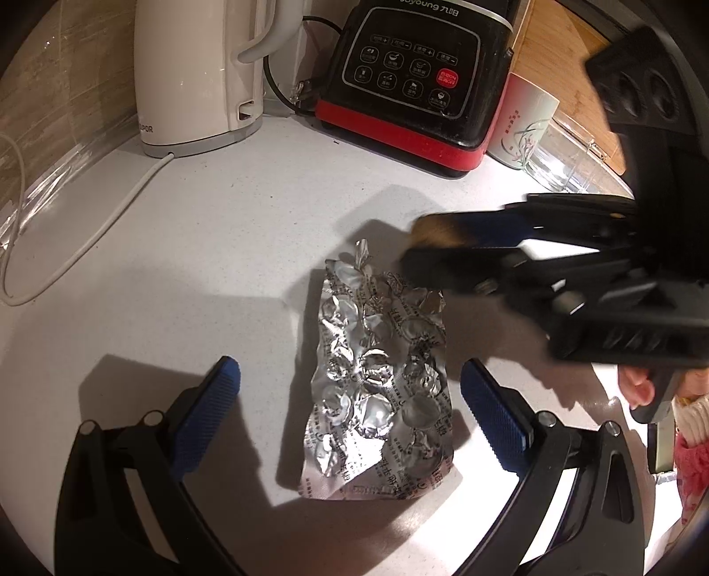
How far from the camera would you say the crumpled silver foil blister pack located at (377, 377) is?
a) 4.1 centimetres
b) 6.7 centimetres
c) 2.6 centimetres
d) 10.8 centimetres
d
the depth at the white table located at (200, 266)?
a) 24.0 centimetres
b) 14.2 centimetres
b
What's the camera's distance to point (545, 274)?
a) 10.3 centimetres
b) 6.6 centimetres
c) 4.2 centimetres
b
